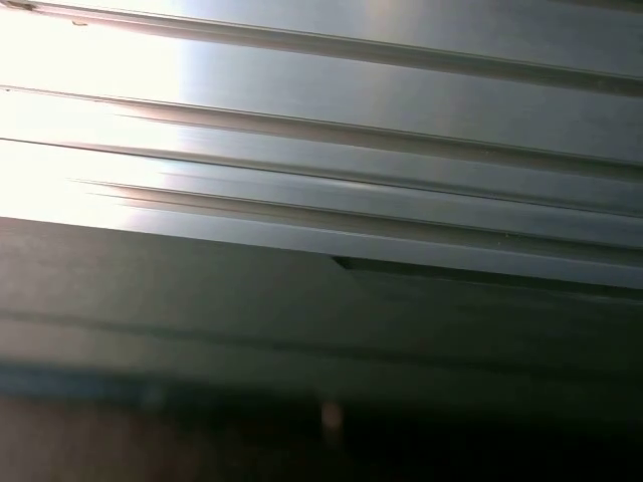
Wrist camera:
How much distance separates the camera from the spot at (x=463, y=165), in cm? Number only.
19.1
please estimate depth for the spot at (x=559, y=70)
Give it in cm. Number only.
18.2
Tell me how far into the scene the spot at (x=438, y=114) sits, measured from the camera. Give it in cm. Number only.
18.5
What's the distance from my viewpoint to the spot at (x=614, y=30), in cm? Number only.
17.9
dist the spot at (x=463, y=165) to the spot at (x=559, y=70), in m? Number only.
0.060
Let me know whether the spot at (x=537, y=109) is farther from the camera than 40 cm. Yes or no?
no
